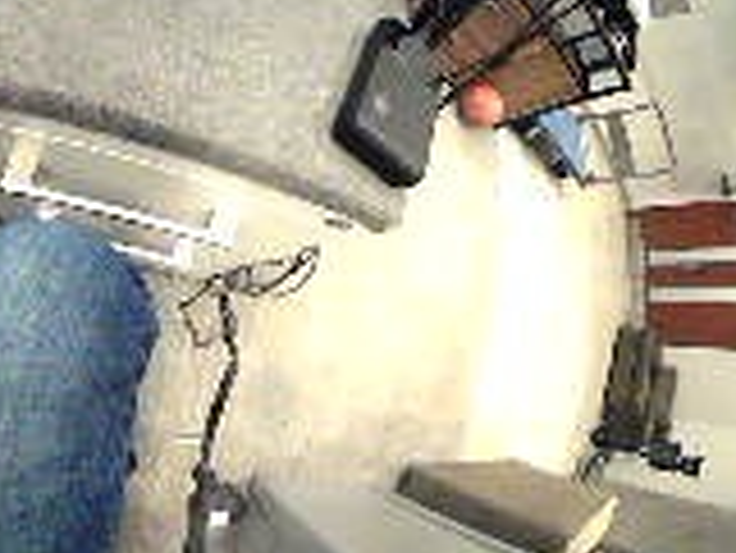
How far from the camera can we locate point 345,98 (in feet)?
0.776

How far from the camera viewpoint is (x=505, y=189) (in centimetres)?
162.0

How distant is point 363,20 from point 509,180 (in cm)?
156.6

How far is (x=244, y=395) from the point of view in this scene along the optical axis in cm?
70.6

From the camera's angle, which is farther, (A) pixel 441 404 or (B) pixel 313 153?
(A) pixel 441 404

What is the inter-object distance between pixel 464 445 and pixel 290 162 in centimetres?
133.4

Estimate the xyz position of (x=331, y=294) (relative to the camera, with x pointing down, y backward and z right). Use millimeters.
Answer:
(46, -892, -91)

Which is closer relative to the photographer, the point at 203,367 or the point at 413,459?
the point at 203,367

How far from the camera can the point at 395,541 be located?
563mm

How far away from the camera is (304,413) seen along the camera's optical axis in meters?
0.797

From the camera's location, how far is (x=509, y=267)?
1.569m

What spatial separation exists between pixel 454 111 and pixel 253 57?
147.0 centimetres

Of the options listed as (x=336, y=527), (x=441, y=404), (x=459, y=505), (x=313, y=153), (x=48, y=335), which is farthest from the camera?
(x=441, y=404)

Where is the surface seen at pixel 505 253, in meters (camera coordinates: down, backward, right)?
(-0.108, -1.550, 0.605)

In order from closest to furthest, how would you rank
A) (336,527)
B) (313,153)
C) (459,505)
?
(313,153), (336,527), (459,505)

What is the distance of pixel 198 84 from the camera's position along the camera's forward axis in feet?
0.554

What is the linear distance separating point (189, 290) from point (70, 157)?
21.67 inches

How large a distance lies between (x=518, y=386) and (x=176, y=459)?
1.500 meters

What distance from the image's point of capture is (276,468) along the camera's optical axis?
731mm

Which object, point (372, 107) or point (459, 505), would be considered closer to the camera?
point (372, 107)

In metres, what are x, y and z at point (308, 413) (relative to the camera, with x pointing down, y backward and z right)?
(0.338, -0.805, -0.134)

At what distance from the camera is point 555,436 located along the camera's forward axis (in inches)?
76.06

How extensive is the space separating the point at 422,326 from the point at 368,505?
0.563 m
